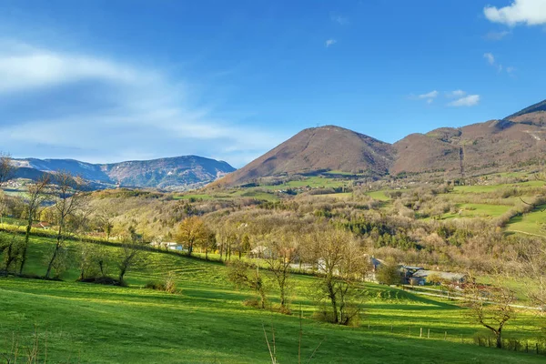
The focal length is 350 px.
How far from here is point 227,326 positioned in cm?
2906

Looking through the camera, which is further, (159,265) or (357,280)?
(159,265)

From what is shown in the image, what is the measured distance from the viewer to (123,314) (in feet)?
83.9

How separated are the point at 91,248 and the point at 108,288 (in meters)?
15.0

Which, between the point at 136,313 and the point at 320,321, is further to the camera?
the point at 320,321

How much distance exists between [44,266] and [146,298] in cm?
3048

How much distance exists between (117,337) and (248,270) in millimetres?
29898

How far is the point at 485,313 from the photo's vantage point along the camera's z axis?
135ft

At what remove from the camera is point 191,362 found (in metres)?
16.0

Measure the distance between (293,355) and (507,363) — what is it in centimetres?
1830

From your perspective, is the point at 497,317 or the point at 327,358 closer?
the point at 327,358

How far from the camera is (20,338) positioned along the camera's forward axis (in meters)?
15.5

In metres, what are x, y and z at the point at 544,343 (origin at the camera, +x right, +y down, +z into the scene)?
(29.09, 17.30, 38.00)

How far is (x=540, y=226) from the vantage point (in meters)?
38.0

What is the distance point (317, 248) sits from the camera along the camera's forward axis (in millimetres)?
46750

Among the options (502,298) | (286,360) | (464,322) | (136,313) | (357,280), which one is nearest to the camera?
(286,360)

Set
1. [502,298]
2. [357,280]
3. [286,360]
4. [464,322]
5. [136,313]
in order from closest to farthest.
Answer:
[286,360]
[136,313]
[502,298]
[357,280]
[464,322]

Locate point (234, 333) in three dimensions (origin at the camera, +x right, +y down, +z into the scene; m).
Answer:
(-2.95, 11.56, 27.08)

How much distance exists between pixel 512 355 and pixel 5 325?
40.5 metres

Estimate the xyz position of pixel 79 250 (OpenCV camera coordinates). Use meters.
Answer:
(-31.43, 11.17, 57.69)

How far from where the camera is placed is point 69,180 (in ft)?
170

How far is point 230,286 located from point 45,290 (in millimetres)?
38263

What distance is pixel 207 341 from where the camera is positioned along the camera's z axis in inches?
904
